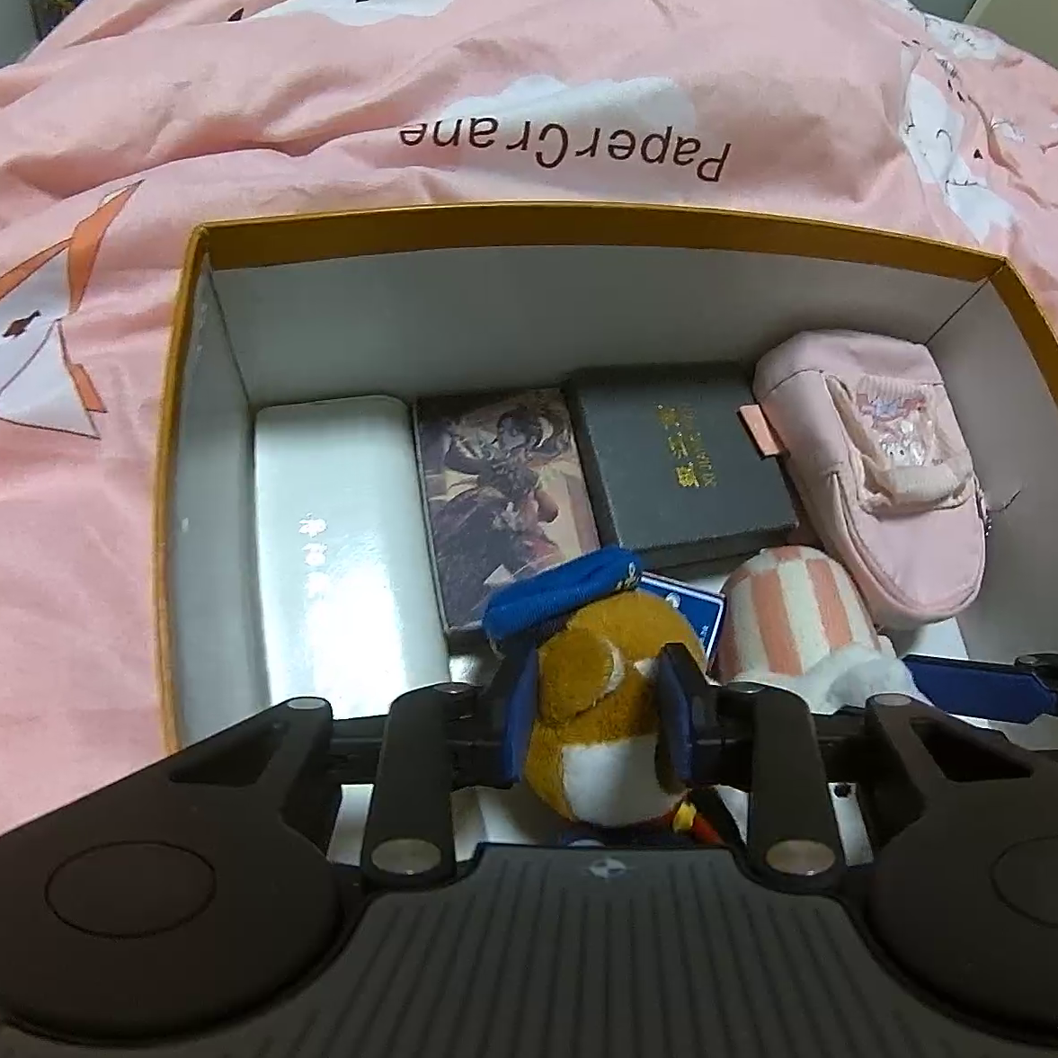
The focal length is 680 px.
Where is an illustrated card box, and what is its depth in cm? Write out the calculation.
Position in the image: (505, 493)
Edges: (427, 517), (587, 491)
Apparent span = √((587 - 427)² + (517 - 491)²) = 162 px
Real span ≈ 5.6 cm
Depth = focal length · real span / apparent span = 680 · 5.6 / 162 = 23.5 cm
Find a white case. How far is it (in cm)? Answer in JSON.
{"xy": [333, 530], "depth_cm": 20.0}
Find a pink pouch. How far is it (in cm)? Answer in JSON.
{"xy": [883, 476], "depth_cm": 23.1}
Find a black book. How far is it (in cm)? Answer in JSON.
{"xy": [683, 459], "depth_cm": 24.2}
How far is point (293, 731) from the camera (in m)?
0.085
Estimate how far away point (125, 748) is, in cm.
14.7
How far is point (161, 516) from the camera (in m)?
0.110
